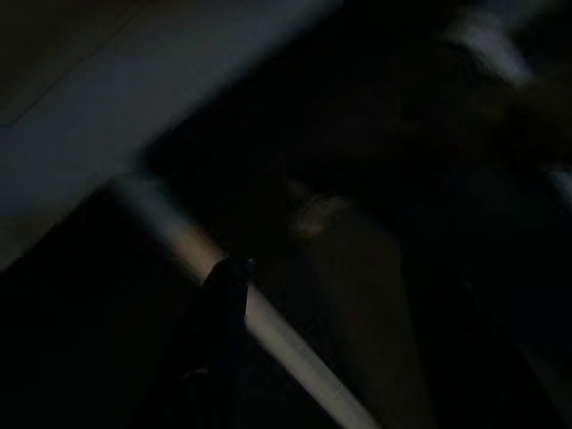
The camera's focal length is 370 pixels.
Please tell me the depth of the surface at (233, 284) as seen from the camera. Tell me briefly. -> Depth: 92 mm.
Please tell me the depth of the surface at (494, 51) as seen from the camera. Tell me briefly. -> Depth: 649 mm.
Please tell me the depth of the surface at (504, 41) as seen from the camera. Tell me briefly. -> Depth: 649 mm.
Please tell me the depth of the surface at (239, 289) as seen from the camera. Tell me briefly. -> Depth: 93 mm.
